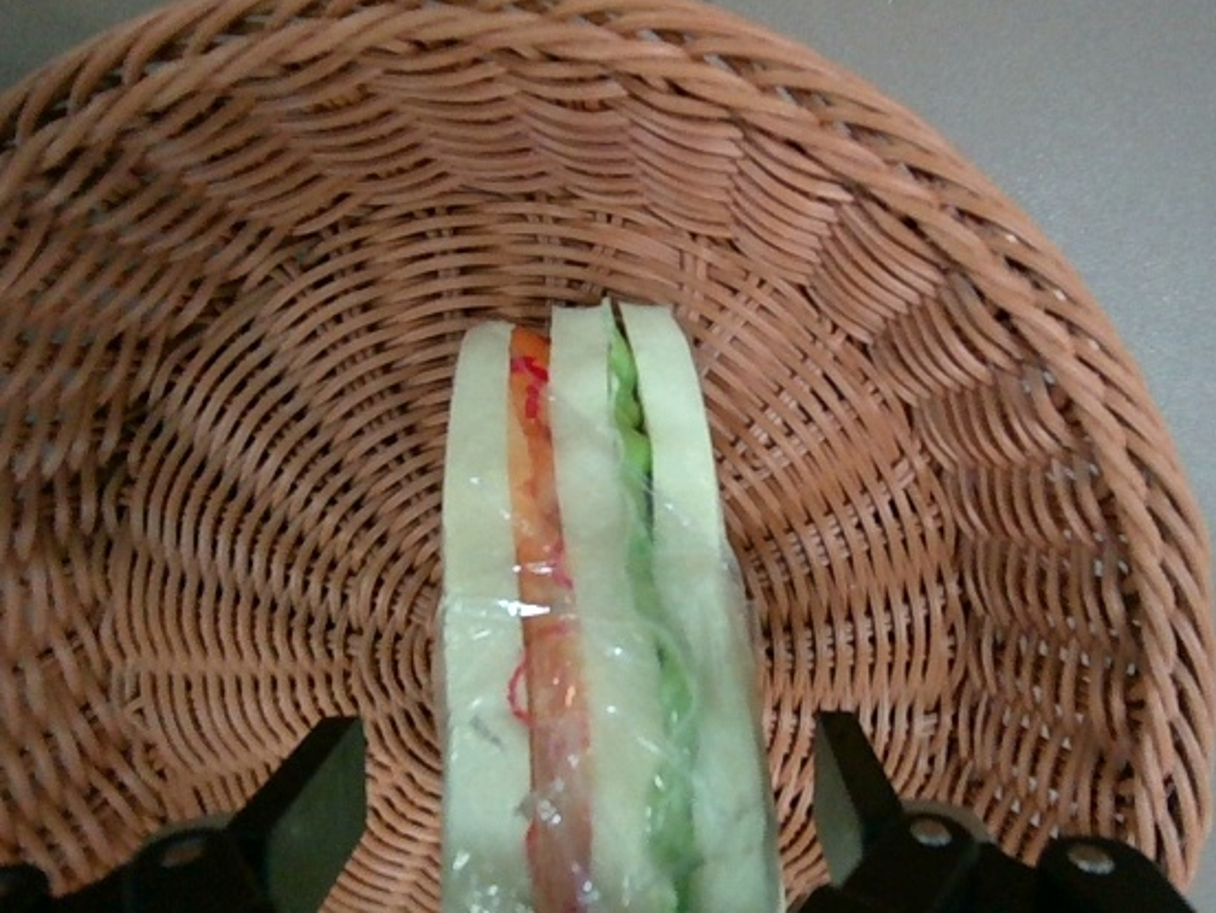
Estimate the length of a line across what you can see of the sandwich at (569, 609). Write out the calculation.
Physical span ≈ 5.8 cm
Edges: (437, 612), (747, 606)
Apparent span = √((747 - 437)² + (612 - 606)²) = 310 px
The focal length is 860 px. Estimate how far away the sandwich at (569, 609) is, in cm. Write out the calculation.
Depth = focal length · physical span / apparent span = 860 · 5.8 / 310 = 16.1 cm
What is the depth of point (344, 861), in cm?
13.5
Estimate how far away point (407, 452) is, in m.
0.210
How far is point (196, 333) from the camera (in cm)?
20.1
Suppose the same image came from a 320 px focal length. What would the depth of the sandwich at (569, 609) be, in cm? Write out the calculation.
Depth = focal length · physical span / apparent span = 320 · 5.8 / 310 = 6.0 cm
